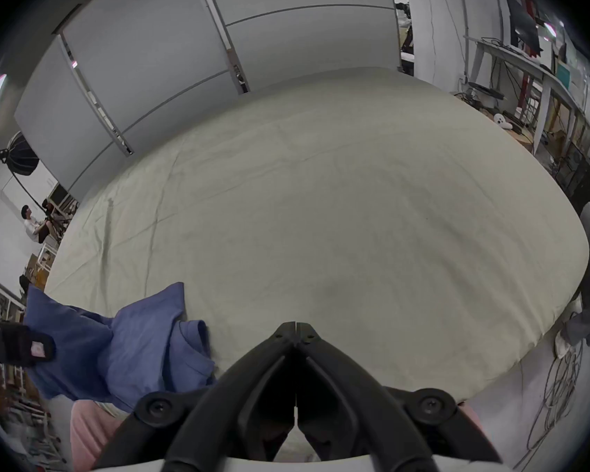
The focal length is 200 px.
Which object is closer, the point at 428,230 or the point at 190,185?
the point at 428,230

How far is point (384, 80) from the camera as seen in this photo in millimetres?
550

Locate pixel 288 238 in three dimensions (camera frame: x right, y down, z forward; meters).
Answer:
(-0.008, 0.003, 0.244)

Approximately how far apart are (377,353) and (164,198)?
1.547 ft

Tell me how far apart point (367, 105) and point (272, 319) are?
519 mm

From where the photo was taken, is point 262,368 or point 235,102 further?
point 235,102

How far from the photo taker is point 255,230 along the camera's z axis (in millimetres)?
263

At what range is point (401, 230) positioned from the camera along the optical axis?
0.212m

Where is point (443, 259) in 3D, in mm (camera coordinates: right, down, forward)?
(166, 25, 180)

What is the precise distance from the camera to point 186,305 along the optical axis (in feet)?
0.735

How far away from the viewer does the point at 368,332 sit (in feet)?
0.539

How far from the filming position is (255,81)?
3.385ft

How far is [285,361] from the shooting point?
7.6 centimetres

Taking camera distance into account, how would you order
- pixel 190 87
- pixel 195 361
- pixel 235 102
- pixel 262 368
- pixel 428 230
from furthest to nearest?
1. pixel 190 87
2. pixel 235 102
3. pixel 428 230
4. pixel 195 361
5. pixel 262 368

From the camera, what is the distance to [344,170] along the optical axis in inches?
11.31

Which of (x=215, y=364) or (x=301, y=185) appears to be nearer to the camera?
(x=215, y=364)

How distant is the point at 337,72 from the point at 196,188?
2.711 ft

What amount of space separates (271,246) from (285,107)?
0.461 metres

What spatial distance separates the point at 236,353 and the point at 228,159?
36.8 centimetres

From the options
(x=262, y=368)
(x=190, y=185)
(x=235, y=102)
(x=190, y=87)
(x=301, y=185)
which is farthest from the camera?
(x=190, y=87)

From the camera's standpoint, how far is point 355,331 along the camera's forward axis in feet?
0.551

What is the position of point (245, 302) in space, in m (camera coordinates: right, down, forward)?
(-0.056, 0.074, 0.210)

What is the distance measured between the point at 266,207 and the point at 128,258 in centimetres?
31.2
